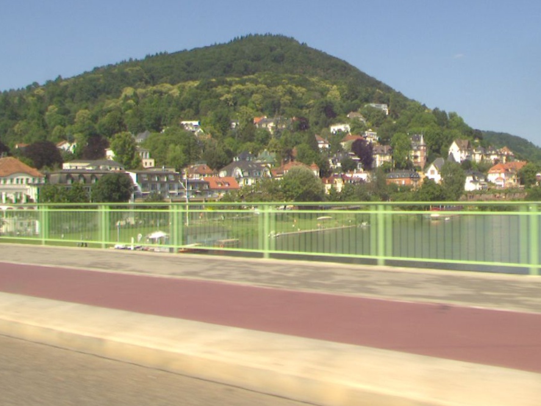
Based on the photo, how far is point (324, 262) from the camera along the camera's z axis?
10.8 metres

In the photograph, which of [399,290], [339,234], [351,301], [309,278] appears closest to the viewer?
[351,301]

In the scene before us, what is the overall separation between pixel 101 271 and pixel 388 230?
16.4ft

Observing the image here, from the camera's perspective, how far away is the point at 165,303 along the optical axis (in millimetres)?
7568

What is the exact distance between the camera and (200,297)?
785cm

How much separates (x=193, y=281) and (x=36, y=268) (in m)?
3.70

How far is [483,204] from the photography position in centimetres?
886

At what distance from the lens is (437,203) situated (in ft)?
30.7

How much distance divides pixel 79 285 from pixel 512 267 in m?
6.46

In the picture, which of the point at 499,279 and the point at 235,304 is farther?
the point at 499,279

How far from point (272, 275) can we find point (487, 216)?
3422mm

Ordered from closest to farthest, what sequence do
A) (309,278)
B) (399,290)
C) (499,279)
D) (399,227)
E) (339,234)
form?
(399,290)
(499,279)
(309,278)
(399,227)
(339,234)

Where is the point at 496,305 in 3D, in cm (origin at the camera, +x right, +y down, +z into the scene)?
(262, 114, 676)

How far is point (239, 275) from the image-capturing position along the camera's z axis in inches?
378

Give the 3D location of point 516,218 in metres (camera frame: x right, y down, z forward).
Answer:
(3.65, 0.23, 8.63)

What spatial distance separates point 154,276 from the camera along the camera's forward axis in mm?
9899

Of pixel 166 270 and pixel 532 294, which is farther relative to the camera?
pixel 166 270

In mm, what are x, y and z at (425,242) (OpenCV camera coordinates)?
(2491, 610, 9426)

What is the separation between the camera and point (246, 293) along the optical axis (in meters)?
8.00

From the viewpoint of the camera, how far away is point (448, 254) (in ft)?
30.3

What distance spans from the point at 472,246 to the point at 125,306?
5.06 m

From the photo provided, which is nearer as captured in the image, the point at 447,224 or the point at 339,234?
the point at 447,224

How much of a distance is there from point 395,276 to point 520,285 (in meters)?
1.84
